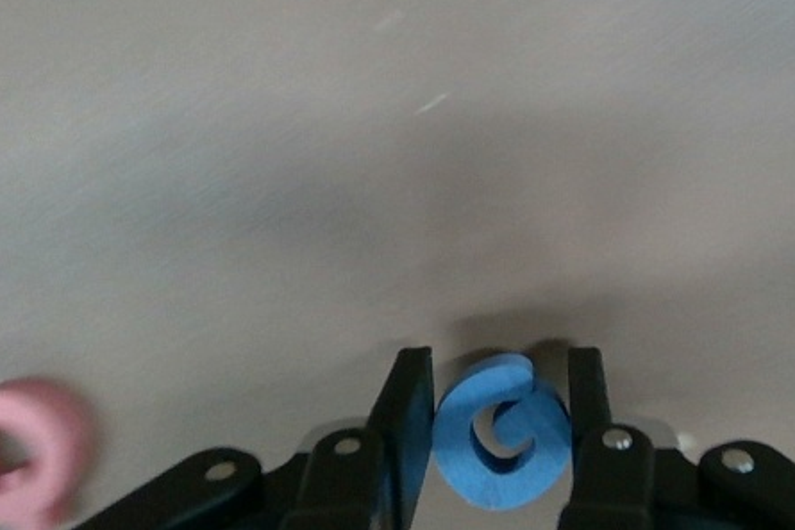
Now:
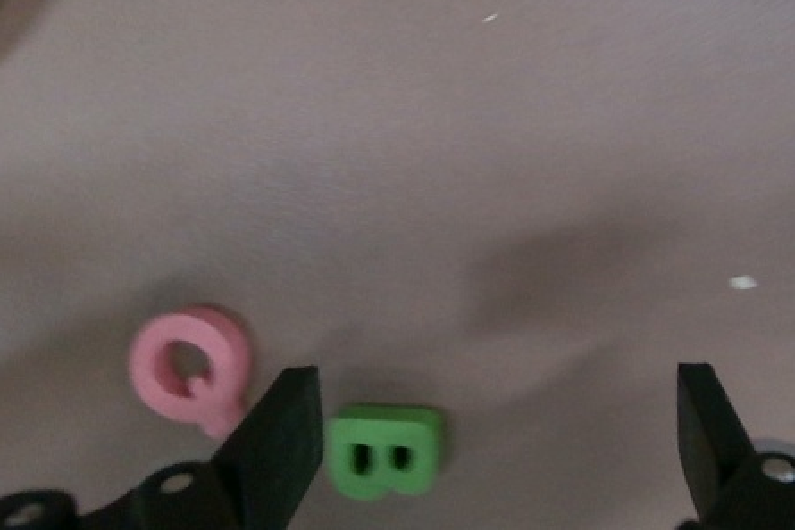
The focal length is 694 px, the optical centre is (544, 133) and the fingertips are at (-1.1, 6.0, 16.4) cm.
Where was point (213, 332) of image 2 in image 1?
[44, 414]
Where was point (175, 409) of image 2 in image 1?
out of view
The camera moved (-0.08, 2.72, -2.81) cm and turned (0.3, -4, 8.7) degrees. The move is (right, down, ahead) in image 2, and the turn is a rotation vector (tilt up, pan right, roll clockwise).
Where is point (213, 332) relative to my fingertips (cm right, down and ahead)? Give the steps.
Same point in image 1: (44, 414)
Lens distortion: small
Corrected for the turn = (44, 414) rotated by (-0.3, 4, -8.7) degrees = (158, 472)
Disparity in y = 472 - 332 = 140 px
Pixels from centre = 472 - 133 = 339 px
Depth = (focal length * move down - pixels from centre * move ahead) / disparity = (694 * 2.72 - 339 * (-2.81)) / 140 = (1887.68 - (-952.59)) / 140 = 2840.27 / 140 = 20.3 cm
Right of the camera = (x - centre x) * depth / focal length = (213 - 544) * 20.3 / 694 = -9.7 cm
Down from the camera = (y - centre y) * depth / focal length = (332 - 133) * 20.3 / 694 = 5.8 cm
From the fingertips = (right, down, depth) - fingertips = (-9.7, 5.8, 20.3) - (-1.1, 6.0, 16.4) = (-8.6, -0.2, 3.9) cm
Between the fingers? no
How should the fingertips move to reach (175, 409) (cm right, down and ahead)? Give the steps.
Same point in image 1: out of view, so can't triangulate
Estimated depth: about 20.0 cm
Right of the camera: about -10.7 cm
Down from the camera: about 8.1 cm
From the fingertips = (right, down, depth) - fingertips = (-10.7, 8.1, 20.0) - (-1.1, 6.0, 16.4) = (-9.6, 2.1, 3.6) cm
Between the fingers? no
